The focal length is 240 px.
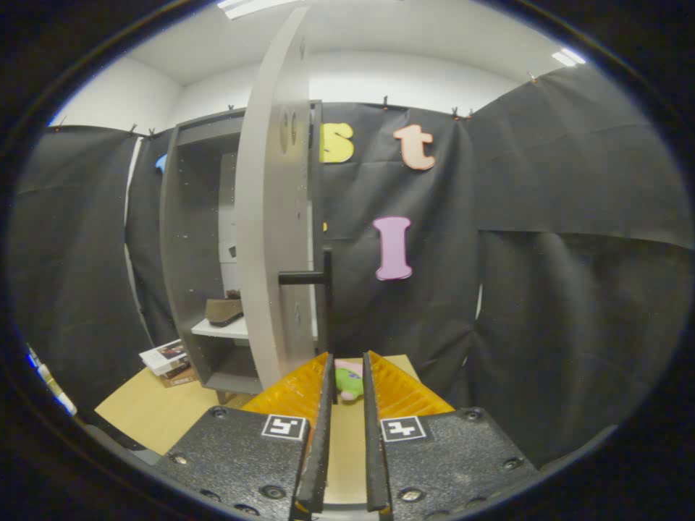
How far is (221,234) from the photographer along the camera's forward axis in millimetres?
752

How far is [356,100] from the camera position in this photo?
97.9 centimetres

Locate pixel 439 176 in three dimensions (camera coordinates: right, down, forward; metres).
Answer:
(0.446, -0.470, 1.028)

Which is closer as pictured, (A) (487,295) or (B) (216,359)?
(B) (216,359)

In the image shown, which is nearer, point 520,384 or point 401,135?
point 520,384

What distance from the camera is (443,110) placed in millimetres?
996

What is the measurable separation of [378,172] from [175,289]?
959 millimetres

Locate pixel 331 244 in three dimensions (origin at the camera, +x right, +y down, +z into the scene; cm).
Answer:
(-7.2, -8.3, 104.6)

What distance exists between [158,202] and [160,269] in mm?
407

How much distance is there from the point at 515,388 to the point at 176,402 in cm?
138.1

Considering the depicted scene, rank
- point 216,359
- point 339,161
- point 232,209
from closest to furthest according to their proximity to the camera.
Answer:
point 216,359 → point 232,209 → point 339,161

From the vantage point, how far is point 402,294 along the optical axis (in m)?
1.105

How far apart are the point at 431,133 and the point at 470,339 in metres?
1.292

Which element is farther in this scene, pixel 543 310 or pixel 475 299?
pixel 475 299

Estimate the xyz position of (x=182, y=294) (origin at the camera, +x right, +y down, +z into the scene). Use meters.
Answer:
(-0.442, 0.101, 0.521)

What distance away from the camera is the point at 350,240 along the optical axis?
1.049 m

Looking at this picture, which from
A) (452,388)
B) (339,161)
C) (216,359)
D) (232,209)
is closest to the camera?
(216,359)

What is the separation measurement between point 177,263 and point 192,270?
81mm

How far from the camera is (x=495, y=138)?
79.5 centimetres

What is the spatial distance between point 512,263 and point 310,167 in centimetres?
89.4

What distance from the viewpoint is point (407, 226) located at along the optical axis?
3.451ft

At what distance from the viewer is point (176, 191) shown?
0.481 m

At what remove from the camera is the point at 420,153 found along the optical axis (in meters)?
1.015
